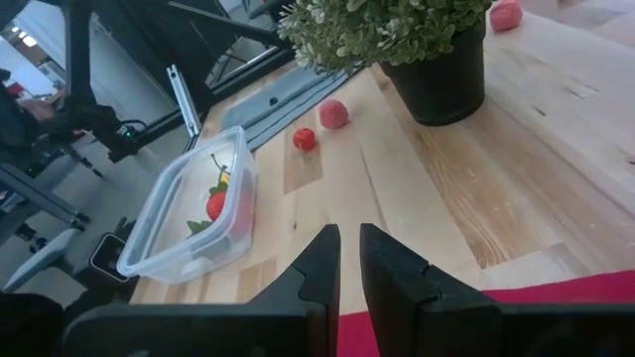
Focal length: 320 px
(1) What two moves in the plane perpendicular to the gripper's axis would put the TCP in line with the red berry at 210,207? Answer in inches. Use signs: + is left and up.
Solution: [4.4, -3.0]
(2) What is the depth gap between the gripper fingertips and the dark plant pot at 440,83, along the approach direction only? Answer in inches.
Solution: 6.5
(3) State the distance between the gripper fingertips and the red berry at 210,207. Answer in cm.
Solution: 22.7
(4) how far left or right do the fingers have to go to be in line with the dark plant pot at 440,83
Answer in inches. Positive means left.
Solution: -3.3
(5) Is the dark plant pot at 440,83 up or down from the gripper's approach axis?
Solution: up
